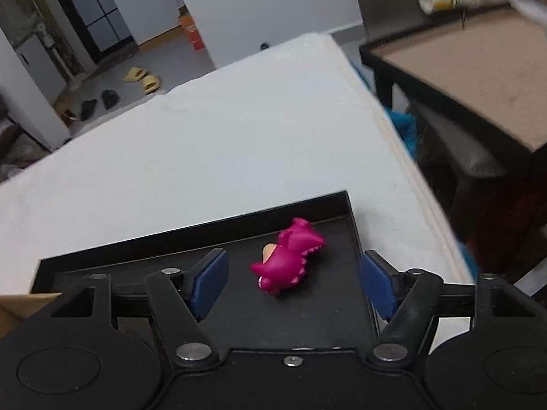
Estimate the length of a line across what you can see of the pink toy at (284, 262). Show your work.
True size ≈ 6.4 cm
Opposite edges: (261, 289), (314, 229)
Size in the image = sqrt((314 - 261)^2 + (289 - 229)^2) = 80 px
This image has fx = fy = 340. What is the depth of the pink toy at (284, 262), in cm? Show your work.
Distance from the camera = focal length * true size / size in the image = 340 * 6.4 / 80 = 27.2 cm
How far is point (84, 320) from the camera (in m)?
0.057
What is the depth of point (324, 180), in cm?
34.3
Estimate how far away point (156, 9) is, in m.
2.320
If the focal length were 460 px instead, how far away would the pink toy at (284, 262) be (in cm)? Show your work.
Distance from the camera = focal length * true size / size in the image = 460 * 6.4 / 80 = 36.8 cm
